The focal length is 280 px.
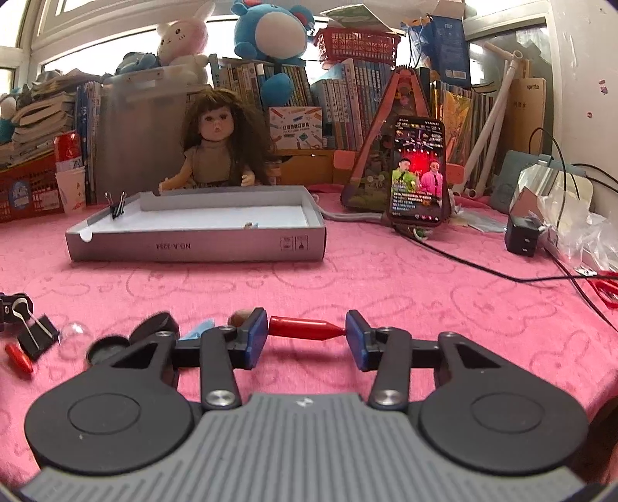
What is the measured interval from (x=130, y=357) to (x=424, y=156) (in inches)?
16.01

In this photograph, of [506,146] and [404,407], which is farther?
[506,146]

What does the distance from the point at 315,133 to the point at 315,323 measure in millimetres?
545

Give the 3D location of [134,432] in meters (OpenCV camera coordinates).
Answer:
(-0.033, 0.036, 0.039)

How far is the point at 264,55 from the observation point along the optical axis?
584 millimetres

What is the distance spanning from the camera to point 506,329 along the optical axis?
174 millimetres

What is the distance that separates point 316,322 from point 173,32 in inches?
31.00

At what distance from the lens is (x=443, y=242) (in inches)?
13.61

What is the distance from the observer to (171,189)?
1.616ft

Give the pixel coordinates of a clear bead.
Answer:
(73, 334)

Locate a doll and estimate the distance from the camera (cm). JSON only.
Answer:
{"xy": [216, 151], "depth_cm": 50.5}

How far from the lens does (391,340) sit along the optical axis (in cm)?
8.8

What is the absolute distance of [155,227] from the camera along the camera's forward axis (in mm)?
378

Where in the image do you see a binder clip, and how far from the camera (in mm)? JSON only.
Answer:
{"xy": [118, 207], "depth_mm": 374}

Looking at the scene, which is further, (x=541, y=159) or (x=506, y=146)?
(x=506, y=146)

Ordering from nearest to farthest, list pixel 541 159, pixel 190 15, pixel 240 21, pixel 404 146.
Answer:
pixel 404 146, pixel 541 159, pixel 240 21, pixel 190 15

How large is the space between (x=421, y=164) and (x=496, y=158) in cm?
40.6

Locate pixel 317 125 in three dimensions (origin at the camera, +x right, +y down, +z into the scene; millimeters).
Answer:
(26, -268, 603)

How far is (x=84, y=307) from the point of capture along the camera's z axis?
18.4cm

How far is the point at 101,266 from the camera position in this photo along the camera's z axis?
0.252 metres
